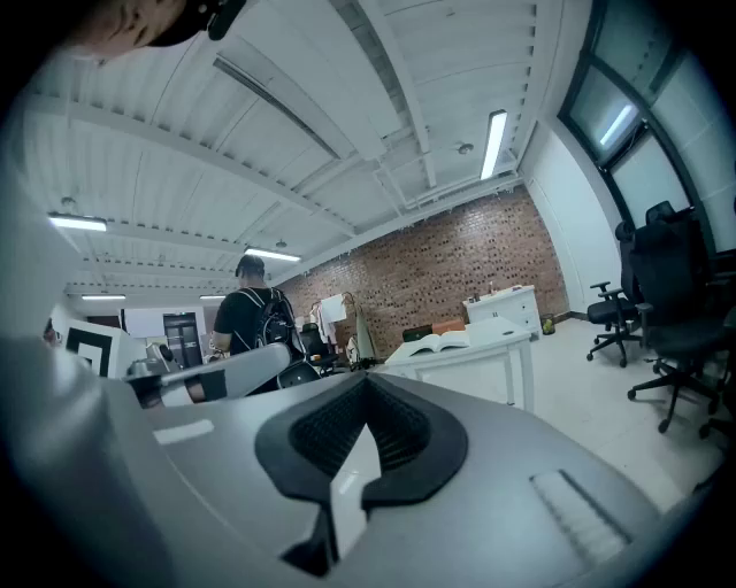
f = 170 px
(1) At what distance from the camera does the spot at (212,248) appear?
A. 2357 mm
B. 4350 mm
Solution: A
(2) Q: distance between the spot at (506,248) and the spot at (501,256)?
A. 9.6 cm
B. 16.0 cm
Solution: B
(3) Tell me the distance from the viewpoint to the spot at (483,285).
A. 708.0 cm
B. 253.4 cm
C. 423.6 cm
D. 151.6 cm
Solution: B
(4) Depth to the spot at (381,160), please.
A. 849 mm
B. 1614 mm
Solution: B
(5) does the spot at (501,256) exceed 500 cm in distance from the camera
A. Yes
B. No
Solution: B
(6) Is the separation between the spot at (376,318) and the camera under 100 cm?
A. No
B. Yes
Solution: A
